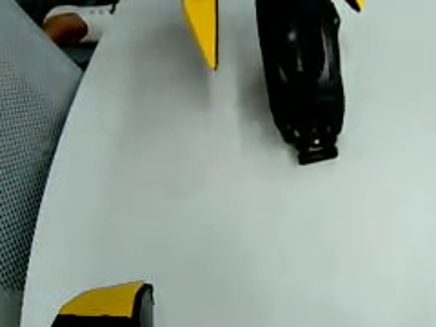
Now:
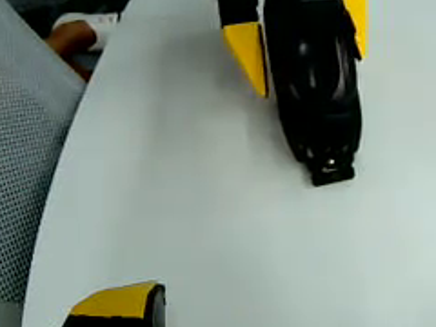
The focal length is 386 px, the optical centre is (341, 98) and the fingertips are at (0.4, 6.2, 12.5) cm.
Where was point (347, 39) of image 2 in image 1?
[332, 26]
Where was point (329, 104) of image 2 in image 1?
[315, 87]
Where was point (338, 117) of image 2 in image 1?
[323, 100]
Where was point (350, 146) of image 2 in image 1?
[333, 127]
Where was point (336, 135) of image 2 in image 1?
[321, 116]
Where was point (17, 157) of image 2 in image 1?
[16, 142]
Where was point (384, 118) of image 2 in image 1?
[369, 105]
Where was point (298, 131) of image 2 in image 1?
[285, 112]
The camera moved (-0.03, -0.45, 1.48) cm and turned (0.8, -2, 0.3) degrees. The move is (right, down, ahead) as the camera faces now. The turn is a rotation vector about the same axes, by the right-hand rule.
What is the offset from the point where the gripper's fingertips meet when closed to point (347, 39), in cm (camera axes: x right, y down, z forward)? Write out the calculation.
Same point in image 1: (332, 26)
Lens distortion: small
With the camera's turn undone = (332, 26) rotated by (-0.8, 2, -0.3) degrees = (345, 32)
Disparity in y = 32 − 39 = -7 px, too small to triangulate
Depth ≈ 21.0 cm
Right of the camera = (x − centre x) × depth ÷ focal length = (347 − 341) × 21.0 ÷ 386 = 0.3 cm
Down from the camera = (y − centre y) × depth ÷ focal length = (39 − 98) × 21.0 ÷ 386 = -3.2 cm
Offset = (right, down, depth) − fingertips = (0.3, -3.2, 21.0) − (0.4, 6.2, 12.5) = (-0.1, -9.4, 8.5) cm
Would the fingertips close on that exact spot? no
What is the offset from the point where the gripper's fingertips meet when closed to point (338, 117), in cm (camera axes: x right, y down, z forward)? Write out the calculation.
Same point in image 1: (323, 100)
Lens distortion: too large to triangulate
Depth ≈ 20.4 cm
Right of the camera = (x − centre x) × depth ÷ focal length = (338 − 341) × 20.4 ÷ 386 = -0.2 cm
Down from the camera = (y − centre y) × depth ÷ focal length = (117 − 98) × 20.4 ÷ 386 = 1.0 cm
Offset = (right, down, depth) − fingertips = (-0.2, 1.0, 20.4) − (0.4, 6.2, 12.5) = (-0.6, -5.2, 7.9) cm
Would the fingertips close on that exact spot? no
